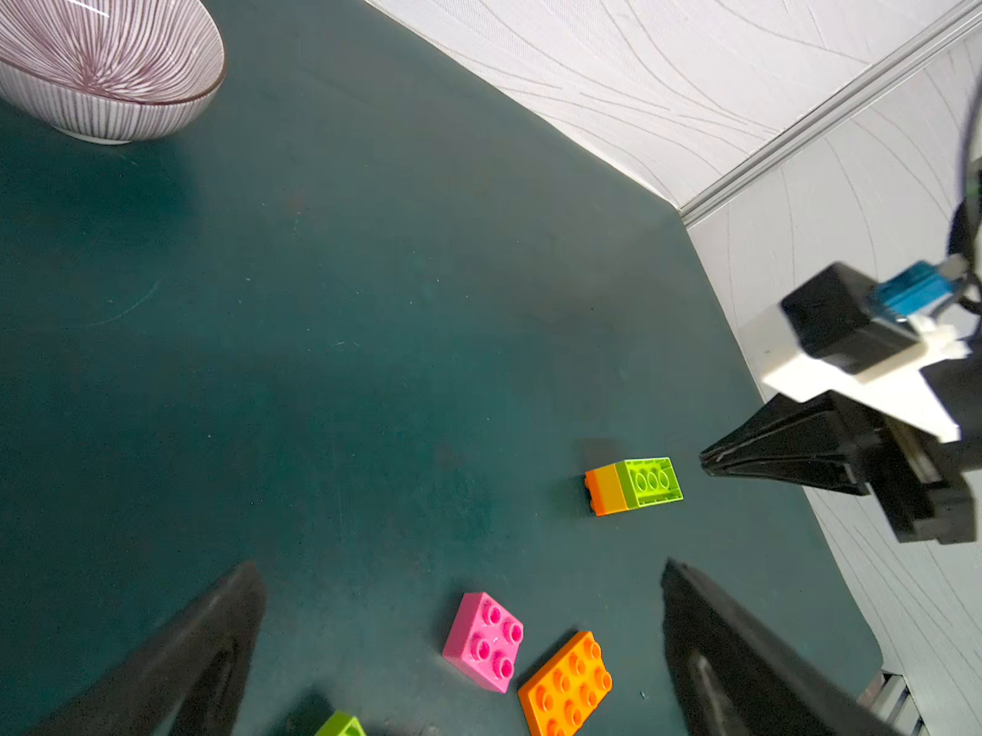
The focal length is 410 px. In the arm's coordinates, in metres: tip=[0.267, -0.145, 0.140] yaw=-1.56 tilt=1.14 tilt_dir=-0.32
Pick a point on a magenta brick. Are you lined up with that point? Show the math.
Magenta brick: at (482, 645)
Going straight down, the gripper lands at: (303, 611)
Error right in the picture ≈ 0.087 m
Error up in the picture ≈ -0.013 m
Picture right, in the arm's axes = (cos(yaw), sin(yaw)) = (cos(-1.56), sin(-1.56)) = (0.011, -1.000)
Picture up, in the arm's axes = (-sin(yaw), cos(yaw)) = (1.000, 0.011)
Move = error right × picture right + error up × picture up = 0.087 × (0.011, -1.000) + (-0.013) × (1.000, 0.011) = (-0.012, -0.087) m
New position = tip + move = (0.267, -0.145) + (-0.012, -0.087) = (0.255, -0.232) m
Distance to move = √((-0.012)² + (-0.087)²) = 0.088 m
Lined up (within 0.02 m)? 0.088 ≥ 0.02, so no
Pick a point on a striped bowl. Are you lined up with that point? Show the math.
Striped bowl: at (110, 67)
Going straight down, the gripper lands at: (303, 611)
Error right in the picture ≈ -0.156 m
Error up in the picture ≈ 0.237 m
Picture right, in the arm's axes = (cos(yaw), sin(yaw)) = (cos(-1.56), sin(-1.56)) = (0.011, -1.000)
Picture up, in the arm's axes = (-sin(yaw), cos(yaw)) = (1.000, 0.011)
Move = error right × picture right + error up × picture up = -0.156 × (0.011, -1.000) + 0.237 × (1.000, 0.011) = (0.235, 0.159) m
New position = tip + move = (0.267, -0.145) + (0.235, 0.159) = (0.502, 0.014) m
Distance to move = √(0.235² + 0.159²) = 0.284 m
Lined up (within 0.02 m)? 0.284 ≥ 0.02, so no
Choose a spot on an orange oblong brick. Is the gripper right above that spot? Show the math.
Orange oblong brick: at (560, 696)
Going straight down, the gripper lands at: (303, 611)
Error right in the picture ≈ 0.147 m
Error up in the picture ≈ -0.037 m
Picture right, in the arm's axes = (cos(yaw), sin(yaw)) = (cos(-1.56), sin(-1.56)) = (0.011, -1.000)
Picture up, in the arm's axes = (-sin(yaw), cos(yaw)) = (1.000, 0.011)
Move = error right × picture right + error up × picture up = 0.147 × (0.011, -1.000) + (-0.037) × (1.000, 0.011) = (-0.035, -0.147) m
New position = tip + move = (0.267, -0.145) + (-0.035, -0.147) = (0.232, -0.292) m
Distance to move = √((-0.035)² + (-0.147)²) = 0.151 m
Lined up (within 0.02 m)? 0.151 ≥ 0.02, so no
